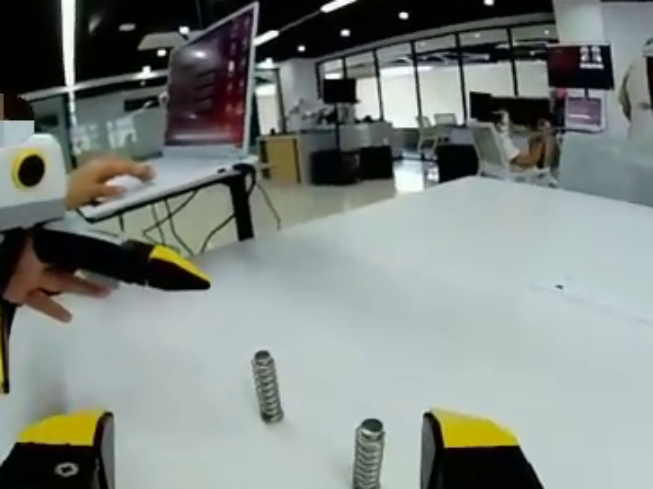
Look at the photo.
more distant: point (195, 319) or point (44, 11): point (44, 11)
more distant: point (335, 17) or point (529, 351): point (335, 17)
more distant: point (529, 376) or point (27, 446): point (529, 376)
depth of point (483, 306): 392 mm
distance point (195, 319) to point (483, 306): 324 mm
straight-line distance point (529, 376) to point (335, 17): 6034 mm
